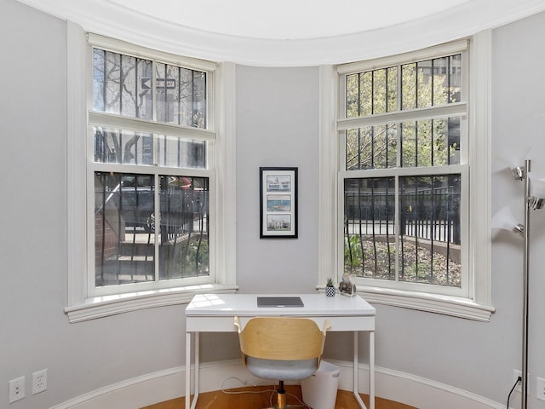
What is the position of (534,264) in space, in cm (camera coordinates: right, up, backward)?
(153, -35, -206)

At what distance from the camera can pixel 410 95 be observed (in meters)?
2.63

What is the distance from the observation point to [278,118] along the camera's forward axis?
281 centimetres

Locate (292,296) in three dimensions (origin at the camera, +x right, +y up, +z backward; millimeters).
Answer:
(146, -669, -2588)

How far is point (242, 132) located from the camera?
2779 mm

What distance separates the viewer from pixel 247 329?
2006 millimetres

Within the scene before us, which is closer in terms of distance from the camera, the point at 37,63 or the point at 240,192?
the point at 37,63

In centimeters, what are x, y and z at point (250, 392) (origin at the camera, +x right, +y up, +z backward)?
(-16, -142, -268)

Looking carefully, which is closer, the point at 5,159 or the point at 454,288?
the point at 5,159

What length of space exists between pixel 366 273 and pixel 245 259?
96 centimetres

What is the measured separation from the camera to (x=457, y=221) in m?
2.46

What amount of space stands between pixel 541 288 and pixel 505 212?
0.48 metres

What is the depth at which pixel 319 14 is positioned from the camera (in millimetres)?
2344

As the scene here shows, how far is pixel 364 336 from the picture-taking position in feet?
8.76

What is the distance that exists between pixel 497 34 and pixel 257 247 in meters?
2.15

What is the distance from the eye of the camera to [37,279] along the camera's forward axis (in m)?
2.03

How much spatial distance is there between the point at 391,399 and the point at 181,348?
1580 mm

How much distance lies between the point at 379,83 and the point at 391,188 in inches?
32.4

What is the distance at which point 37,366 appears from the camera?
79.7 inches

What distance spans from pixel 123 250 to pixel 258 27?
1849 millimetres

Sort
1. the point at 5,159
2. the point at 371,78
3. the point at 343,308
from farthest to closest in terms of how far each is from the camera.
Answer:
the point at 371,78
the point at 343,308
the point at 5,159

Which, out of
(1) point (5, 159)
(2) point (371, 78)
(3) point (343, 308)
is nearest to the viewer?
(1) point (5, 159)

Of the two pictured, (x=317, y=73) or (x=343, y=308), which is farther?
(x=317, y=73)
